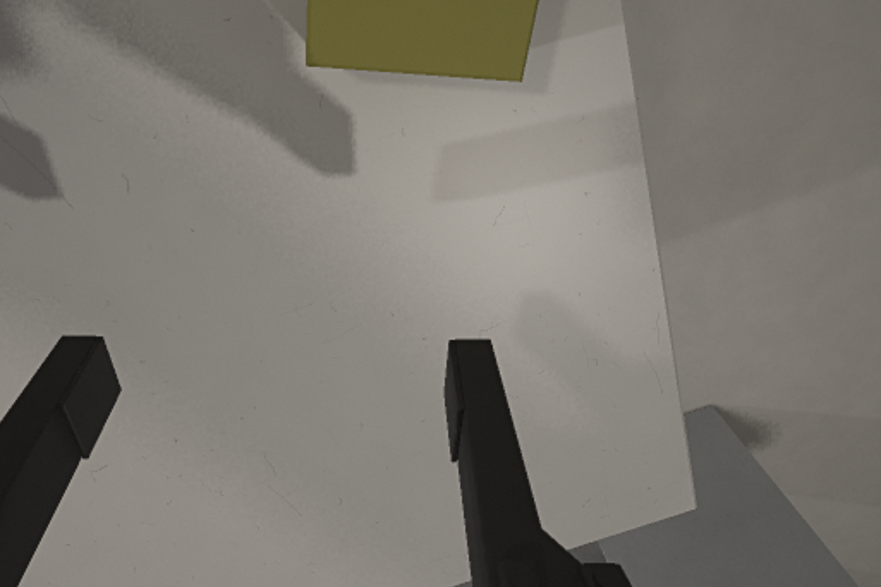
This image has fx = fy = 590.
(1) Depth to the surface at (x=469, y=292), please. Measure in centimeters.
Solution: 24 centimeters
(2) For the surface at (x=469, y=292), what's the left/right correction for the gripper (centimeters)?
Solution: right by 6 centimeters
(3) Does the end effector need a leftward or rightward shift to align with the surface at (x=28, y=169)?
Solution: left
